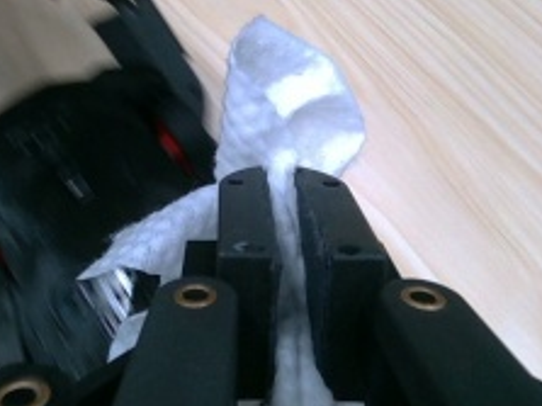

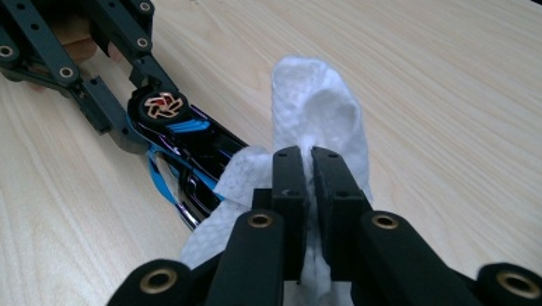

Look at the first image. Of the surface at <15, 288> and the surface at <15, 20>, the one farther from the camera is the surface at <15, 20>.
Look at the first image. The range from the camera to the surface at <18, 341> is 0.109 m.
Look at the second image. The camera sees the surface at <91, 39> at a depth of 0.197 m.
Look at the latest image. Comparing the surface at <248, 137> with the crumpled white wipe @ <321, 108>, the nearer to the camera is the crumpled white wipe @ <321, 108>.
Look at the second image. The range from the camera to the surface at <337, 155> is 0.099 m.
